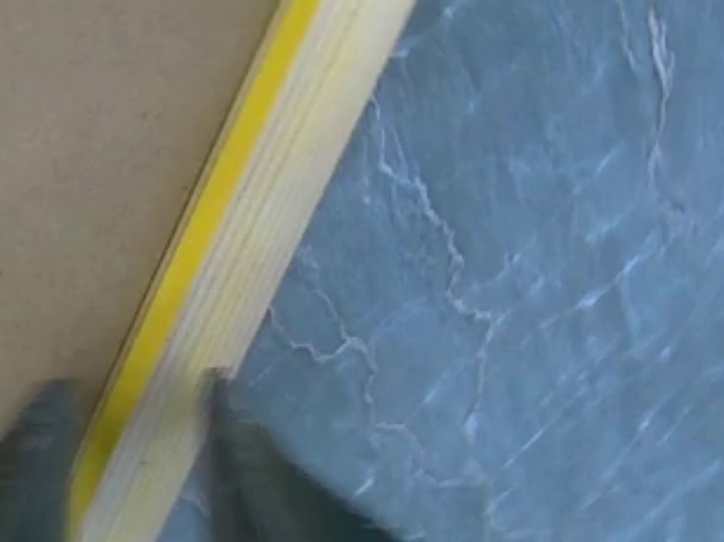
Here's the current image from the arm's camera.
Operator: For this image, determine the depth of pixel 133,161. I need it in cm.
Robot: 15.5
Operator: Who's farther from the camera here, pixel 456,38 or pixel 109,250?
Robot: pixel 456,38
Operator: How much is the distance from pixel 133,161 to pixel 83,149? I need it in cm.
Robot: 0.9
Operator: How far is pixel 83,149 from where the picture was taken? I need it in cm.
Robot: 15.0
Operator: If you measured from the camera, would pixel 510,201 or pixel 5,420 be closer?
Robot: pixel 5,420
Operator: From the camera, how far is pixel 10,156? I need it in cm.
Robot: 14.2
